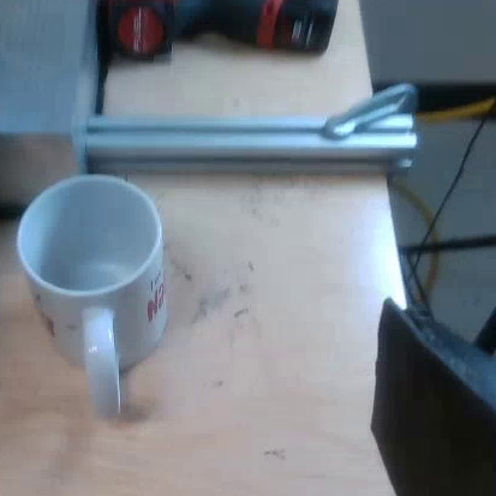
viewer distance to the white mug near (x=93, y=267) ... 0.478 meters
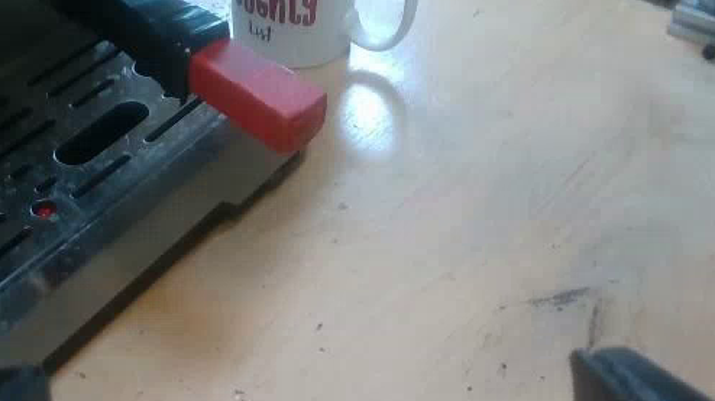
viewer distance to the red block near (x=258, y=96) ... 0.289 meters
